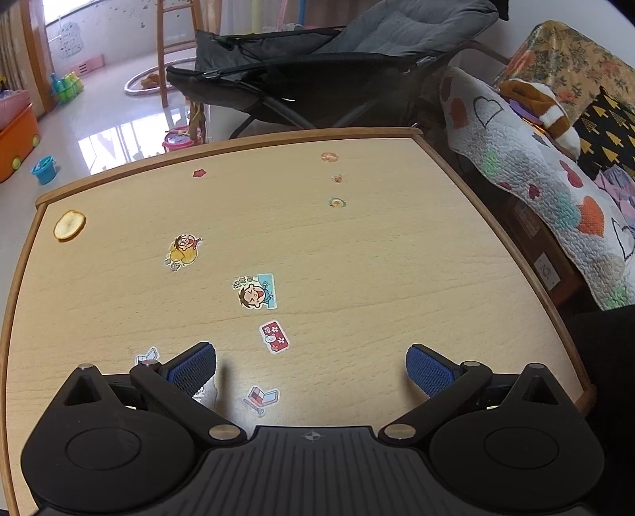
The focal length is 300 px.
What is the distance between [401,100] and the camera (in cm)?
102.6

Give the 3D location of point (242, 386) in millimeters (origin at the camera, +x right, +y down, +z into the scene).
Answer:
(-48, 75, 182)

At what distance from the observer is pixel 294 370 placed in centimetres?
19.2

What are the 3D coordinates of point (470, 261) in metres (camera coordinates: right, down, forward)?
(0.149, -0.011, 0.260)

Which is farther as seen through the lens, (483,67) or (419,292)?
(483,67)

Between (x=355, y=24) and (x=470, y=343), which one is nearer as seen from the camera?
(x=470, y=343)

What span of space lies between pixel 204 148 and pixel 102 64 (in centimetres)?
439.2

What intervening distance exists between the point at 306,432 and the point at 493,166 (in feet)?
3.416

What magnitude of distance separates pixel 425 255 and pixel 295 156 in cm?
18.9

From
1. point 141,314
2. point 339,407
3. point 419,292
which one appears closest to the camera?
point 339,407

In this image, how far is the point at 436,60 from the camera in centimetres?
59.8

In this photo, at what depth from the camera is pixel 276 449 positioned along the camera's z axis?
5.5cm

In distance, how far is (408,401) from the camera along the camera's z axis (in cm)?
18.3

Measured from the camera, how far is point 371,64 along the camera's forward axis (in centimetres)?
57.0

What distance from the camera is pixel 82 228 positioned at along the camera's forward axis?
24.7 cm

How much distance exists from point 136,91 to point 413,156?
7.710 ft

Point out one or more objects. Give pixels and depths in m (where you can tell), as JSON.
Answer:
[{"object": "grey folding chair", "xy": [337, 68], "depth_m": 0.564}, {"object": "banana slice", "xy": [70, 225], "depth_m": 0.242}, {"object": "orange box", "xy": [16, 139]}, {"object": "quilt-covered sofa", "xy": [536, 179], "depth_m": 0.686}, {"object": "light wooden table", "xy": [377, 258], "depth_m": 0.252}]

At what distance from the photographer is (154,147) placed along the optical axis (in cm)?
126.3
